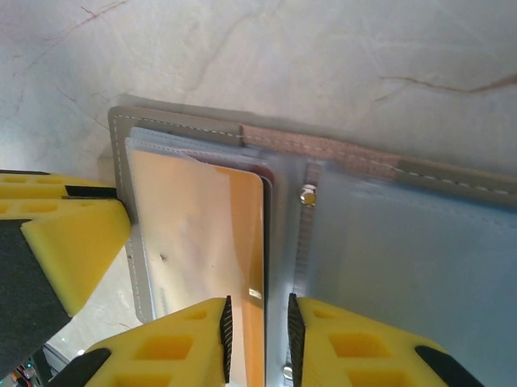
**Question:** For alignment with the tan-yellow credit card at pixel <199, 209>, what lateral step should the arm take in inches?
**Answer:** 0.8 in to the left

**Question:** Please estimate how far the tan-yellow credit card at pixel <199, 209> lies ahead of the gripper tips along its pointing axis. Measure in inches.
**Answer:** 1.0 in

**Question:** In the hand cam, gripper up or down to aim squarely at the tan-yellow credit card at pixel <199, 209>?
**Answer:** Up

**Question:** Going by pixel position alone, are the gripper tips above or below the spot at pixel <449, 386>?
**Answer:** Above

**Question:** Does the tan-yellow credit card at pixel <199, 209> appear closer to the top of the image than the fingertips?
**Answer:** Yes

